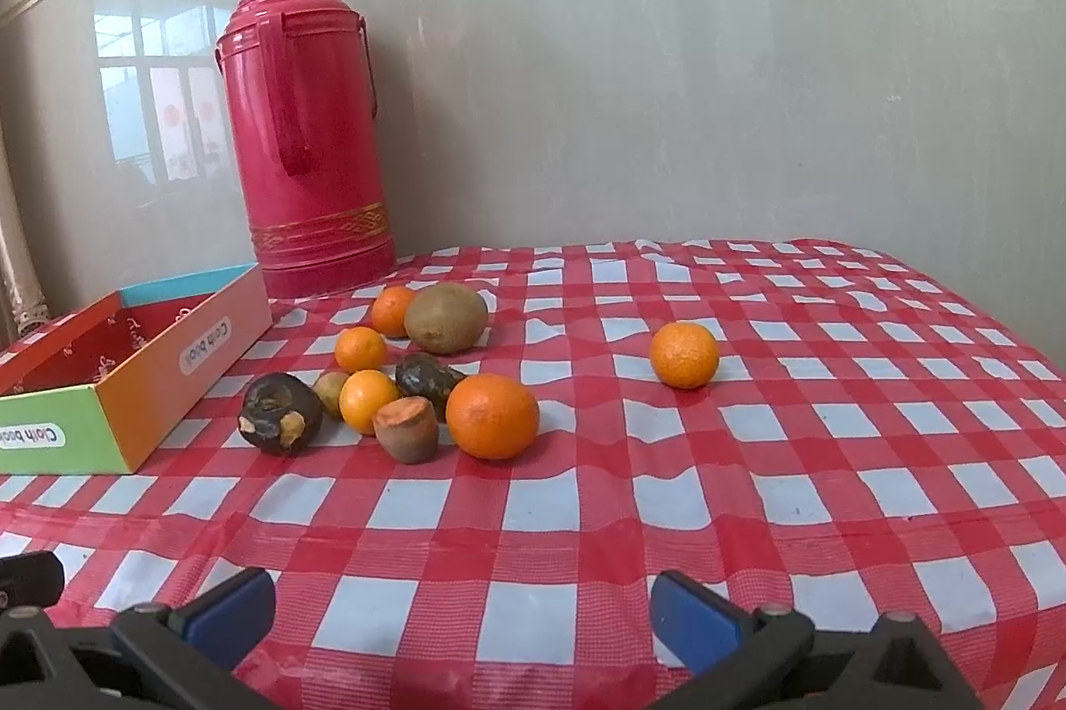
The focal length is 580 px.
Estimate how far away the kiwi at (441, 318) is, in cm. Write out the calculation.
True size: about 5.2 cm
Opposite edges: (405, 318), (487, 318)
Apparent size = 487 - 405 = 82 px
Depth = focal length * true size / apparent size = 580 * 5.2 / 82 = 36.8 cm
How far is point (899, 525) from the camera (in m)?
0.179
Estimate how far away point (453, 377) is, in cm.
28.8
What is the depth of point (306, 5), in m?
0.401
